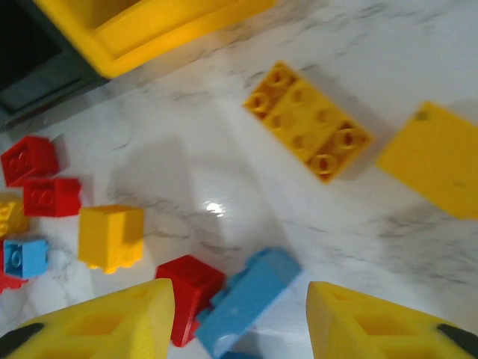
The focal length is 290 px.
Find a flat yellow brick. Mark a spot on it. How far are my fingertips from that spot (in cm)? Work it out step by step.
Where the fingertips would meet: at (240, 295), depth: about 9.3 cm
Flat yellow brick: at (306, 119), depth: about 14.6 cm
Ahead = object depth - fingertip depth = 14.6 - 9.3 = 5.3 cm
Right of the fingertips: about 3.3 cm
Down from the fingertips: about -6.7 cm
Distance = sqrt(ahead^2 + right^2 + down^2) = sqrt(5.3^2 + 3.3^2 + (-6.7)^2) = 9.2 cm
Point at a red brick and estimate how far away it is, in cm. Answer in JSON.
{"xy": [190, 288], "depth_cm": 16.4}
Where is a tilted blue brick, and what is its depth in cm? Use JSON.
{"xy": [250, 298], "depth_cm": 14.8}
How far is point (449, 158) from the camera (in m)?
0.110
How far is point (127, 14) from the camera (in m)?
0.164
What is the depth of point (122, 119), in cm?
23.0
